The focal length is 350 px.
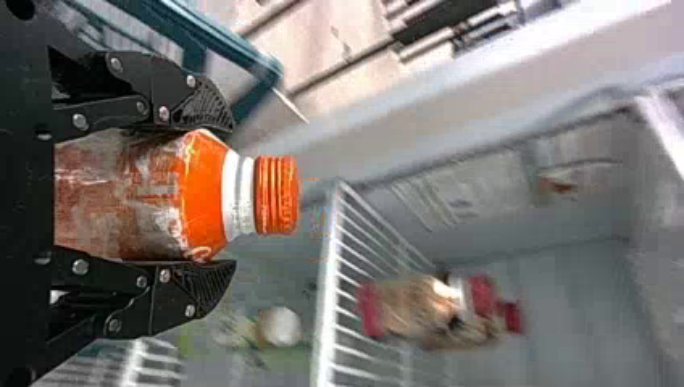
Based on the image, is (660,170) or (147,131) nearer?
(147,131)

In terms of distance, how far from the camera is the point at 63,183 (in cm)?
14.5

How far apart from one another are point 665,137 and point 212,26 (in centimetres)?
30.4

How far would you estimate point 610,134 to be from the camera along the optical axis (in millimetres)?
323

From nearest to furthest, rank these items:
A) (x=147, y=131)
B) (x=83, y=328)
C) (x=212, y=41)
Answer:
(x=83, y=328), (x=147, y=131), (x=212, y=41)

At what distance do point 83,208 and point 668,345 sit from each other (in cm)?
59.5

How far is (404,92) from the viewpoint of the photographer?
30.8 cm

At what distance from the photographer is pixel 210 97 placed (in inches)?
6.45

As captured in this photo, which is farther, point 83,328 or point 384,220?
point 384,220

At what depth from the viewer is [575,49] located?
9.98 inches

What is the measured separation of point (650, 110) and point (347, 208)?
291 millimetres

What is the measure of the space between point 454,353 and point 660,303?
0.28 metres

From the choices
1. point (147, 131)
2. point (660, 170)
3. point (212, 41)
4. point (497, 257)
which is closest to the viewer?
point (147, 131)

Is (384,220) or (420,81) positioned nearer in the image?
(420,81)

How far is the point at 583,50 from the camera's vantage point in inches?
9.99

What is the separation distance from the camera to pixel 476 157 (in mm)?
361

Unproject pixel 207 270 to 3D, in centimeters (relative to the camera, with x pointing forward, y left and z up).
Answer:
(15.5, 6.2, -3.5)

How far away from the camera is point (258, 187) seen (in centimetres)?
16.1

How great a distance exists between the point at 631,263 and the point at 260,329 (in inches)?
19.84

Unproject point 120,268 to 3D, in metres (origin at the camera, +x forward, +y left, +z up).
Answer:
(0.109, 0.071, -0.024)

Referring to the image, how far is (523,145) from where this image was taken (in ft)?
1.12

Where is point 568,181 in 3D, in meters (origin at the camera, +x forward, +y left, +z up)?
(0.388, -0.247, 0.012)

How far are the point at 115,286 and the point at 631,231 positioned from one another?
555 mm
